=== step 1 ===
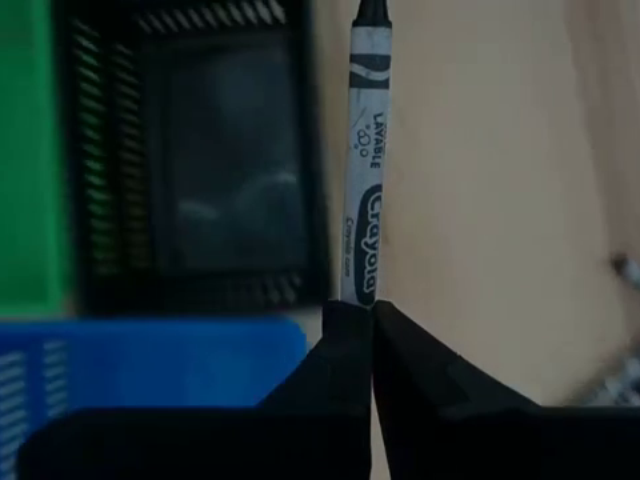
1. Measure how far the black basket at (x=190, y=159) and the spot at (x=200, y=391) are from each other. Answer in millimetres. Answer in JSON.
{"value_mm": 120}
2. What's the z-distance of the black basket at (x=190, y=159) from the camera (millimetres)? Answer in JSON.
{"value_mm": 231}
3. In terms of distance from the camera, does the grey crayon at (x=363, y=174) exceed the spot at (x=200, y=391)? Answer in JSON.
{"value": false}
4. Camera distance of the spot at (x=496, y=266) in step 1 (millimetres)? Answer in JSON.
{"value_mm": 224}
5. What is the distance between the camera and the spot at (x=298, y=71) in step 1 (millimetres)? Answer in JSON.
{"value_mm": 227}
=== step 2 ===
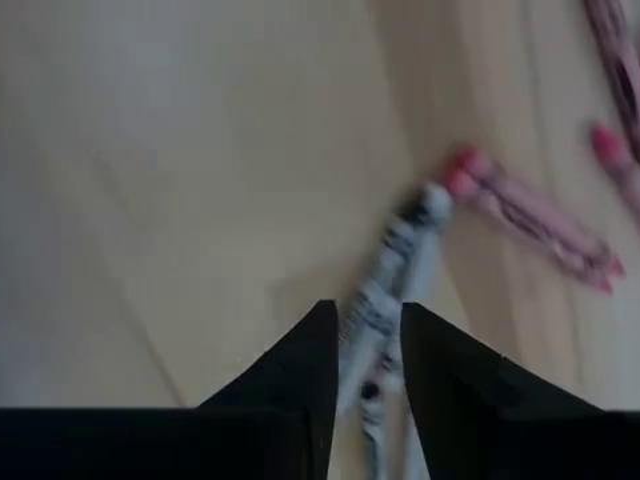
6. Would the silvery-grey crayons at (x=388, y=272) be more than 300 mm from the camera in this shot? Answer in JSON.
{"value": false}
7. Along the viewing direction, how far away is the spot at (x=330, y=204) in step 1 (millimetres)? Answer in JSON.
{"value_mm": 229}
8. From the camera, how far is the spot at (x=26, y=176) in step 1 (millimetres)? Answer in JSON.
{"value_mm": 240}
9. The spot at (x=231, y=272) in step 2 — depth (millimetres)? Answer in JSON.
{"value_mm": 156}
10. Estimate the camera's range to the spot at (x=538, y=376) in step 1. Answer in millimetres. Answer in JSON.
{"value_mm": 223}
